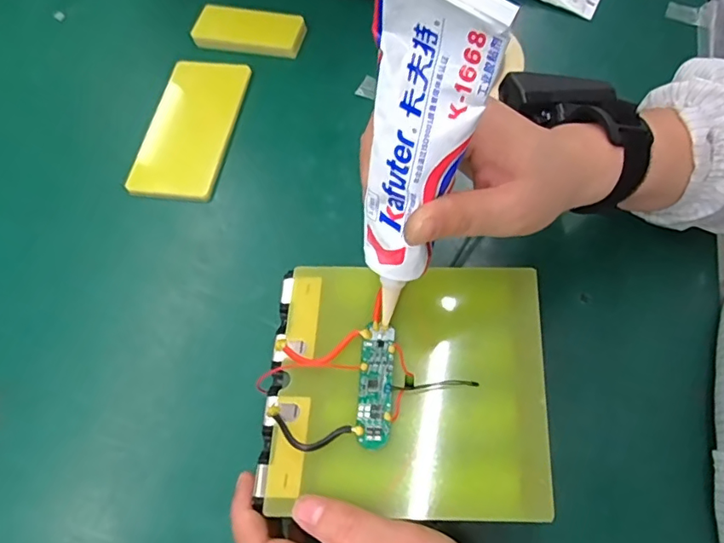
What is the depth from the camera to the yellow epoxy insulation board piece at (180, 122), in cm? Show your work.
Edges: (212, 62), (165, 198)
True size across the view ≈ 12.0 cm
Size in pixels = √((212 − 165)² + (198 − 62)²) = 144 px
Focal length ≈ 530 px
Distance = focal length × true size / size in pixels = 530 × 12.0 / 144 = 44.2 cm
